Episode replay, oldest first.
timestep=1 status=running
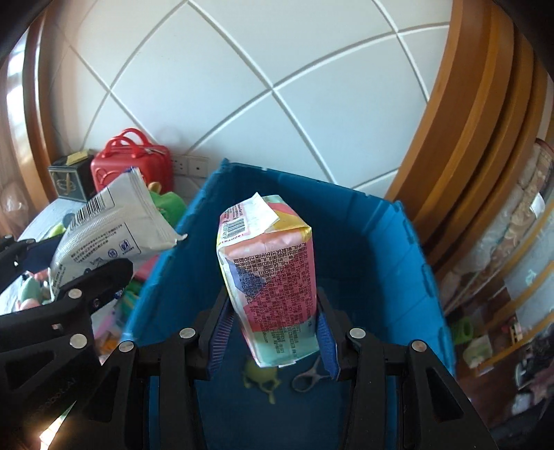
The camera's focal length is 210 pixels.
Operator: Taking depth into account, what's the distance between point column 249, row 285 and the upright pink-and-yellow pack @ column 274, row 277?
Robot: Somewhere around 1.1cm.
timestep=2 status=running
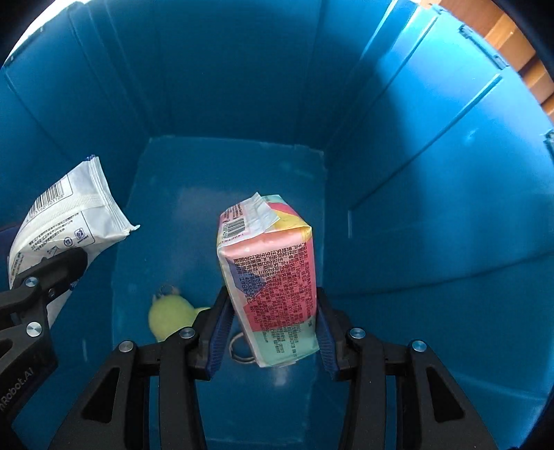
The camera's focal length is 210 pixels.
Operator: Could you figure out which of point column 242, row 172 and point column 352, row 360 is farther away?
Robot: My answer is point column 242, row 172.
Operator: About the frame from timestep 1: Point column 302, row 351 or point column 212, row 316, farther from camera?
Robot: That would be point column 302, row 351.
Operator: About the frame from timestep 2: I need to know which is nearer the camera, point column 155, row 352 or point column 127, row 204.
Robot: The nearer one is point column 155, row 352.
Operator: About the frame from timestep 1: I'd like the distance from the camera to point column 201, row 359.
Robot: It's about 6.7cm away.
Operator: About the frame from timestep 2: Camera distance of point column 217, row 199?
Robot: 24.4cm, roughly.
